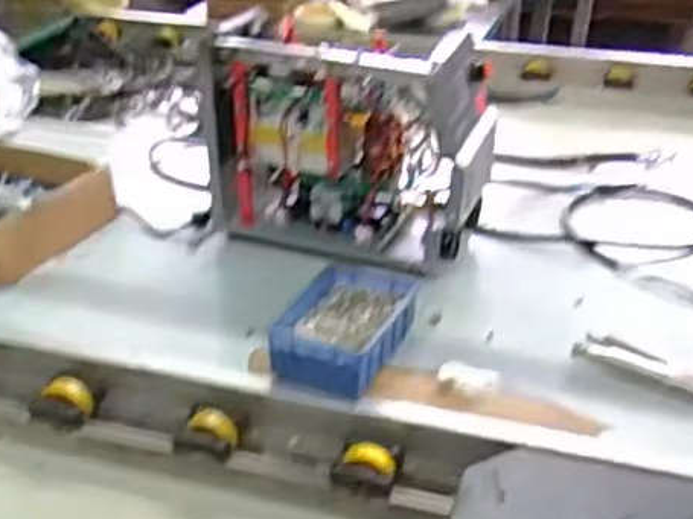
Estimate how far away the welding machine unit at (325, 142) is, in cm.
95.4
